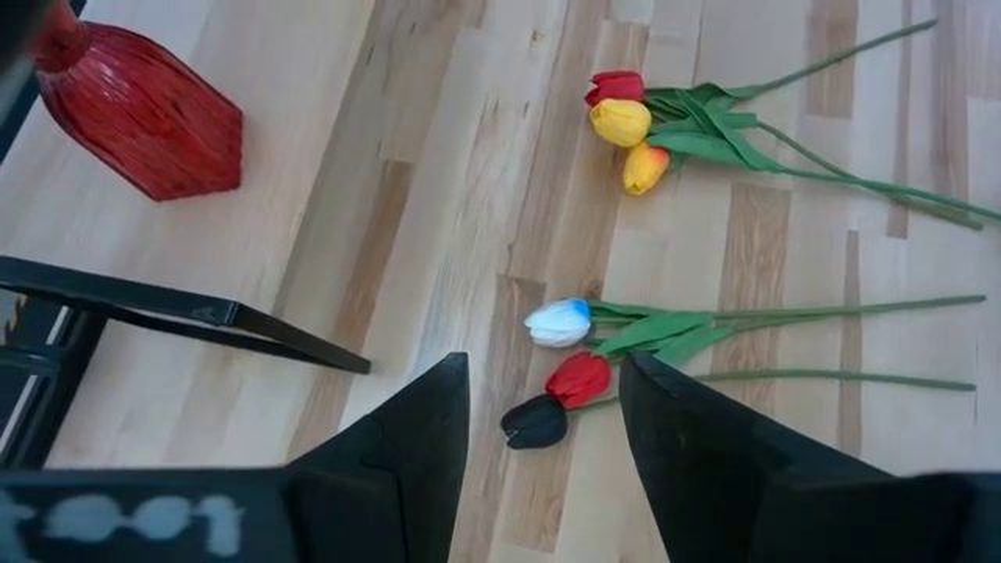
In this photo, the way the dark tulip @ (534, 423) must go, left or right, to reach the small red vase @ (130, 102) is left.
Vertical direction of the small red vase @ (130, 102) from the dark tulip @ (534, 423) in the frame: up
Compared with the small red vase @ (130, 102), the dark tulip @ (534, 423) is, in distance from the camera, farther.
